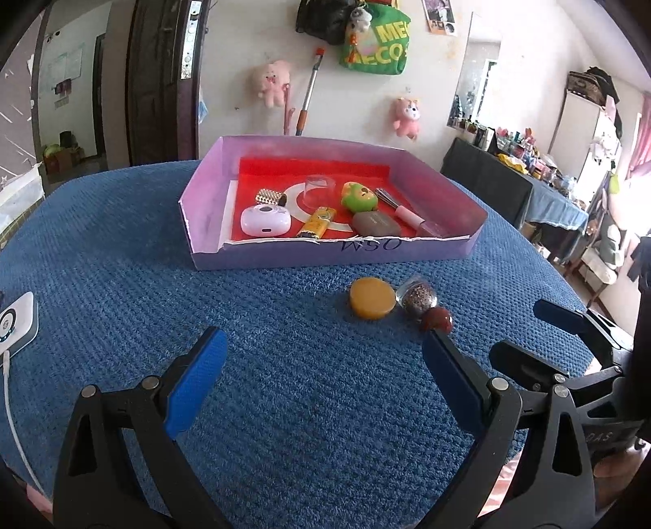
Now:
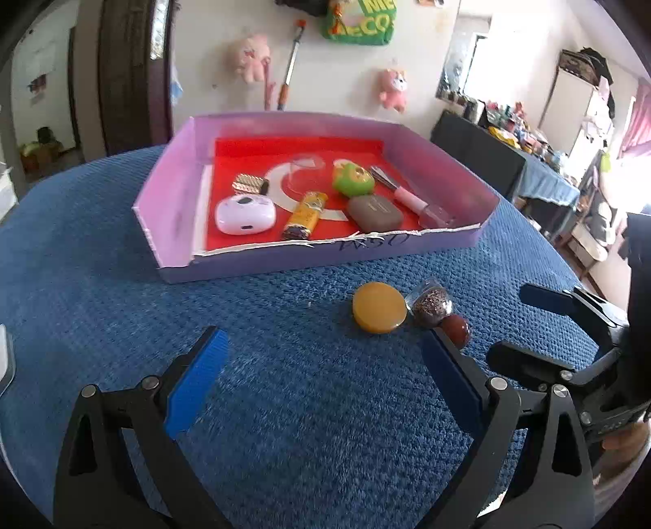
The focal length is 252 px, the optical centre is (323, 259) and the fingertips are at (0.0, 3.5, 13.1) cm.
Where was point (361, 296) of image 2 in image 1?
[357, 287]
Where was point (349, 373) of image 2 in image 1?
[344, 348]
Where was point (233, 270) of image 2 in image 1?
[253, 262]
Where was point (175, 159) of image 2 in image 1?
[206, 172]
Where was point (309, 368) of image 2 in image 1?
[310, 341]
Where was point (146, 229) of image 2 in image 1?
[186, 220]
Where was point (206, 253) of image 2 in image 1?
[234, 242]
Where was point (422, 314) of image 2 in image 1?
[409, 305]
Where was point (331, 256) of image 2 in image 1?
[335, 255]
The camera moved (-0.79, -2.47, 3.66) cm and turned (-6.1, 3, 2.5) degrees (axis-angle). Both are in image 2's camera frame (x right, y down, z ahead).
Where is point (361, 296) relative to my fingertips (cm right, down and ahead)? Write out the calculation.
Match in image 1: (357, 287)
Lens distortion: small
Corrected for the turn = (357, 287) rotated by (6.1, -3, -2.5) degrees = (344, 259)
Parallax in y = 259 - 296 = -37 px
Pixels from centre = 259 - 259 = 0 px
Depth = (focal length * move down - pixels from centre * move ahead) / parallax = (252 * (-2.47) - 0 * 3.66) / (-37) = (-622.44 - 0) / (-37) = -622.44 / (-37) = 16.8 cm
Right of the camera = (x - centre x) * depth / focal length = (361 - 323) * 16.8 / 252 = 2.5 cm
Down from the camera = (y - centre y) * depth / focal length = (296 - 259) * 16.8 / 252 = 2.5 cm
Offset = (right, down, depth) - fingertips = (2.5, 2.5, 16.8) - (0.0, 3.5, 13.1) = (2.5, -1.0, 3.7) cm
If I closed now, would that point be between the fingertips? no
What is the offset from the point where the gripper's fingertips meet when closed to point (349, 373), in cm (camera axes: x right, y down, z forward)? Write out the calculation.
Match in image 1: (344, 348)
Lens distortion: too large to triangulate
Depth by eye: about 14.0 cm
Right of the camera: about 1.6 cm
Down from the camera: about 6.8 cm
Offset = (right, down, depth) - fingertips = (1.6, 6.8, 14.0) - (0.0, 3.5, 13.1) = (1.6, 3.3, 0.9) cm
If I closed now, would that point be between the fingertips? no
